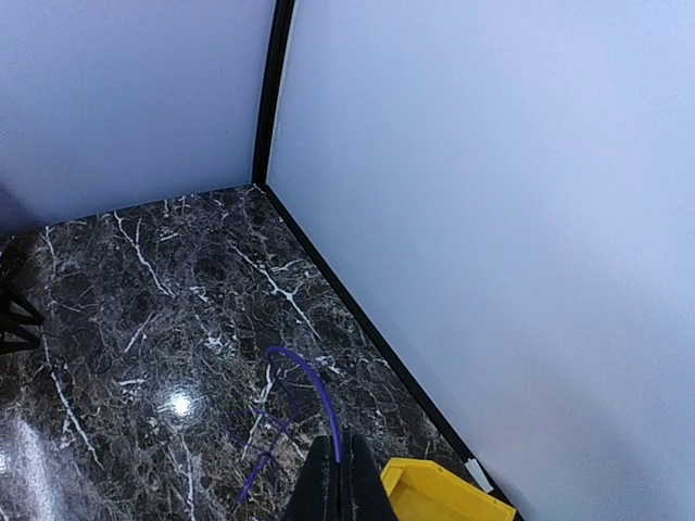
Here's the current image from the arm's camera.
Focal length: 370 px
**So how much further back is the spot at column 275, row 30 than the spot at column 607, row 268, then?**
roughly 374 mm

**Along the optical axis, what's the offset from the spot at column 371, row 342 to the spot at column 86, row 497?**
roughly -292 mm

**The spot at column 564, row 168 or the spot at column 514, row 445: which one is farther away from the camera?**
the spot at column 514, row 445

